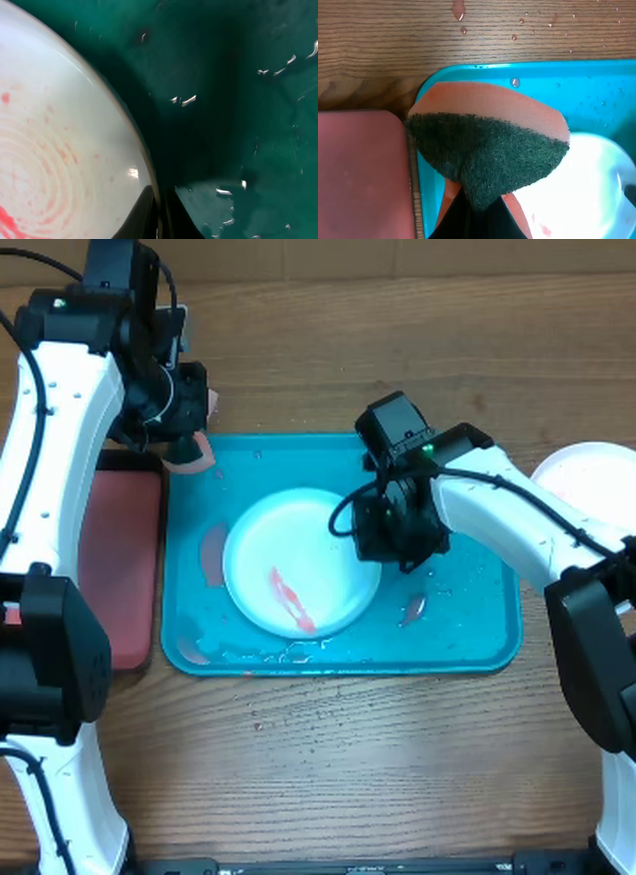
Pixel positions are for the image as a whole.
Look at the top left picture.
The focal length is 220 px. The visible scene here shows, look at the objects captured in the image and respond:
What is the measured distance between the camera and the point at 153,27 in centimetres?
8.2

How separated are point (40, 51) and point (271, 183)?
119 millimetres

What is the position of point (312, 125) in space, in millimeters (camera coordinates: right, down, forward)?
(58, 2, 80)

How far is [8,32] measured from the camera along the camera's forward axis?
0.331 feet

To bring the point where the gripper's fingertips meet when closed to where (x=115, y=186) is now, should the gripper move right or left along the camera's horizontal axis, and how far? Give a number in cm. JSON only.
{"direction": "left", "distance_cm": 2.3}

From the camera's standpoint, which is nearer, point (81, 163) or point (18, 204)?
point (81, 163)

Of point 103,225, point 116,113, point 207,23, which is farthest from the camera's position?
point 103,225

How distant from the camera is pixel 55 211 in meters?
0.128

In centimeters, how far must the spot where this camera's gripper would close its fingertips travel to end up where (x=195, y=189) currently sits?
1.8

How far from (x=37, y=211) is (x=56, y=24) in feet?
0.362

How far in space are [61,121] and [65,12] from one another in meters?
0.051

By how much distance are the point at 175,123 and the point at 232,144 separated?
2.6 centimetres

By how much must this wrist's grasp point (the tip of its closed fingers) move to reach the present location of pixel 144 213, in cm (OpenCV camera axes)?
(-0.4, -0.5, -2.8)

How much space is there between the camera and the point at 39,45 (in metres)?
0.099

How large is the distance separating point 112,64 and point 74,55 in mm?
20

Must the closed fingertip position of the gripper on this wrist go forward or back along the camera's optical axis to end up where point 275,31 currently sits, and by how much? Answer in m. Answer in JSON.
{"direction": "back", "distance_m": 0.022}

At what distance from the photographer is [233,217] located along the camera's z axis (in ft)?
0.330

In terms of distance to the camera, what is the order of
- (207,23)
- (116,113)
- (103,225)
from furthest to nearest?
(103,225) → (116,113) → (207,23)

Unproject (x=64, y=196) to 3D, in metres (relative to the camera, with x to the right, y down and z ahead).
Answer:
(-0.054, 0.044, 0.123)

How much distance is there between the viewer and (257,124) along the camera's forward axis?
85mm

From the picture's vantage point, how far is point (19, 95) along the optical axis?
0.110 metres

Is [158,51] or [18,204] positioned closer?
[158,51]

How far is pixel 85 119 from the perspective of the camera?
4.13 inches

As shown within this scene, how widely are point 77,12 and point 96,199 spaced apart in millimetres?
93

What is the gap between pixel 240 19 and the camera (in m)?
0.075

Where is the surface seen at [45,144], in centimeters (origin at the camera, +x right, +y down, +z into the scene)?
(-6.1, 1.3, 11.5)

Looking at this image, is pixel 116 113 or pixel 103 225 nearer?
pixel 116 113
